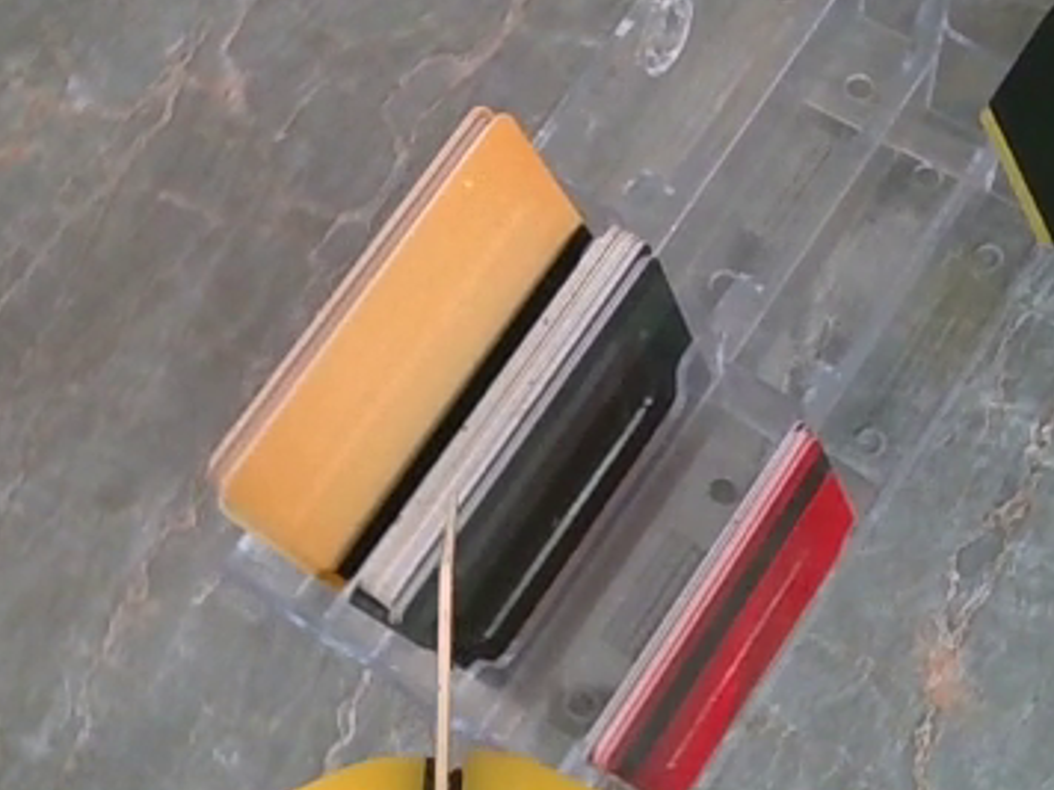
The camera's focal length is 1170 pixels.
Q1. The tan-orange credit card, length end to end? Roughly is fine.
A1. Looks like 87 millimetres.

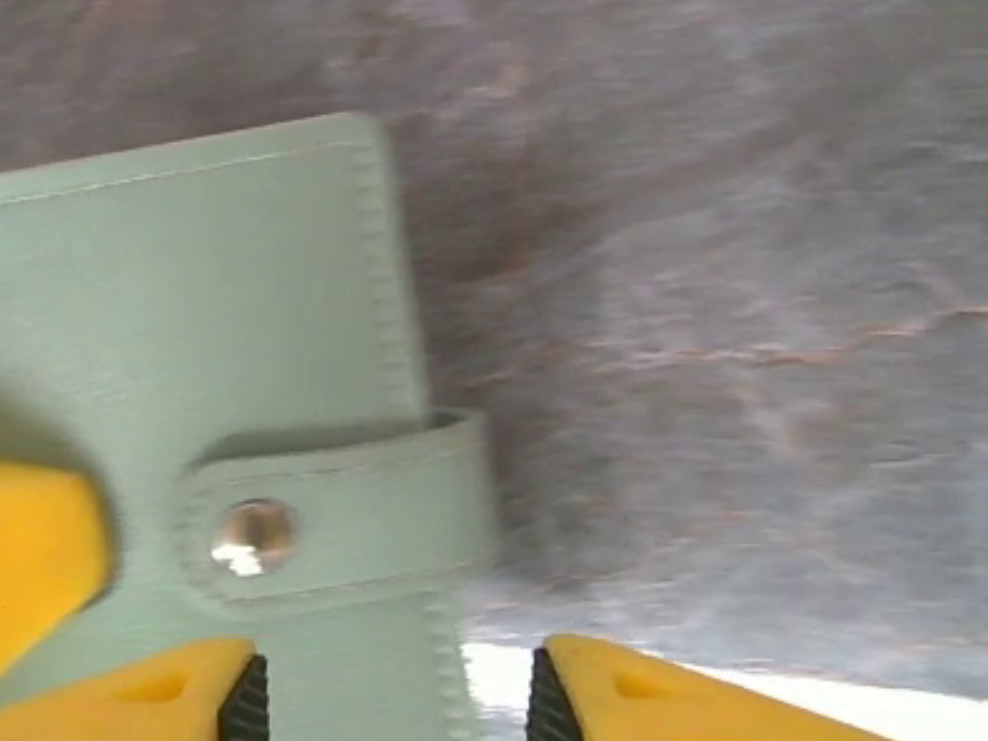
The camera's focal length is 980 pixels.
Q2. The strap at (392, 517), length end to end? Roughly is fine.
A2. Looks like 43 millimetres.

